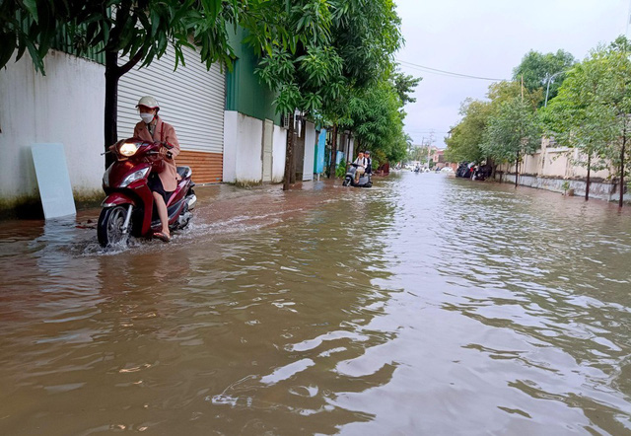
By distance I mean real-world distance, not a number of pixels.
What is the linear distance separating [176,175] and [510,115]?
99.3 ft

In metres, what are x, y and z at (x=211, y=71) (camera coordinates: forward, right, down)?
(12.93, -3.11, -4.38)

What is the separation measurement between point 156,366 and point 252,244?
3313mm

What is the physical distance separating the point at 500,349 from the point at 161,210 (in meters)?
3.87

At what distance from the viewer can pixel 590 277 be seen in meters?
4.63

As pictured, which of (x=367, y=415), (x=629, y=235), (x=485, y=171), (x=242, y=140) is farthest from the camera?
(x=485, y=171)

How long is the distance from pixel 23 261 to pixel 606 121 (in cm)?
1722

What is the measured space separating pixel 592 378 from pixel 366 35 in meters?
13.2

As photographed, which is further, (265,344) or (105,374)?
(265,344)

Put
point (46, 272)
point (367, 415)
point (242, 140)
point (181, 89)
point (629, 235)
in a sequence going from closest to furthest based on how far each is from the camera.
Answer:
1. point (367, 415)
2. point (46, 272)
3. point (629, 235)
4. point (181, 89)
5. point (242, 140)

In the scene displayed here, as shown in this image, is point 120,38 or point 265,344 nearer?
point 265,344

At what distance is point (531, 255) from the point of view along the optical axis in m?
5.67

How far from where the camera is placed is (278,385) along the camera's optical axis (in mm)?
2109

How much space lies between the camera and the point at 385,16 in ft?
46.2

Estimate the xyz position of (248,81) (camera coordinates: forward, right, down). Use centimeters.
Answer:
(1466, -226, -463)

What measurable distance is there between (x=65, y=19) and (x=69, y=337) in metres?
2.77

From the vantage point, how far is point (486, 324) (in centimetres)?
311

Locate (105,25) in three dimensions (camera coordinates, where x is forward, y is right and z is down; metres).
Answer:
(4.09, -1.98, -1.82)

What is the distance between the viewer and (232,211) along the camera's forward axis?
852 centimetres

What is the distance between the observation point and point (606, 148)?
1533cm

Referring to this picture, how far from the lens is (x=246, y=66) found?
14359 millimetres

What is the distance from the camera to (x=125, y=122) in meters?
8.89

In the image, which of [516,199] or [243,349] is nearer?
[243,349]
